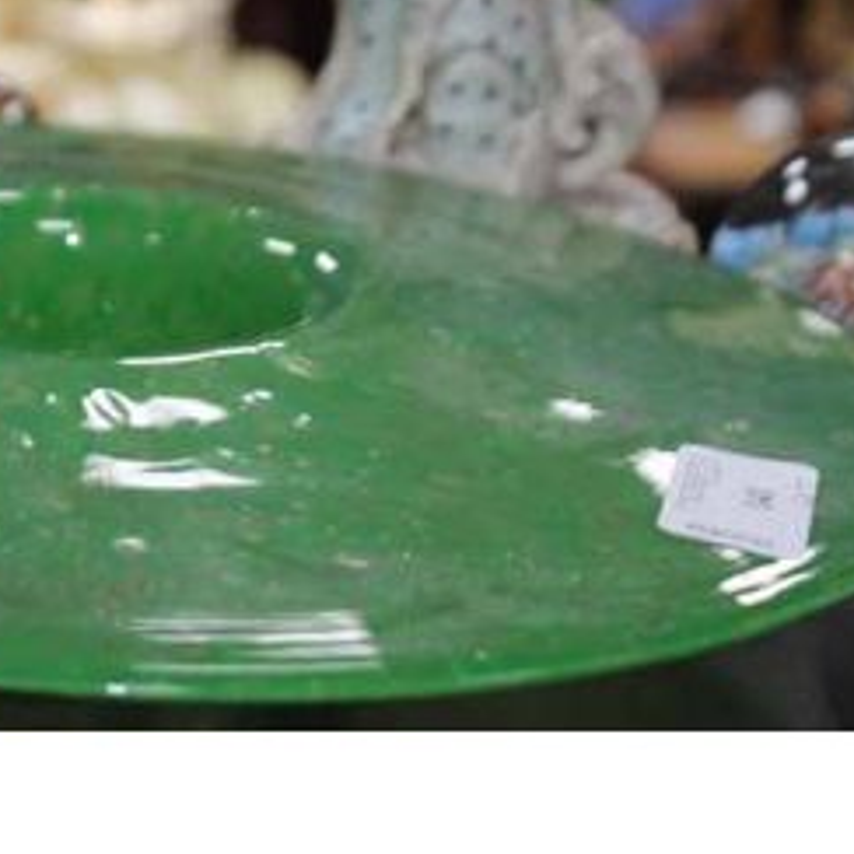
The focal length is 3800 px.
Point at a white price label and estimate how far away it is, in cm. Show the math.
Pixel: (740, 502)
Endpoints: (670, 488), (813, 516)
Size in pixels = sqrt((813 - 670)^2 + (516 - 488)^2) = 146 px
Actual size: about 3.7 cm
Depth = focal length * actual size / size in pixels = 3800 * 3.7 / 146 = 96.3 cm
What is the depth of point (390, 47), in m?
1.283
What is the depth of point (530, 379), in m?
1.021
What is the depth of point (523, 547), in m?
0.933
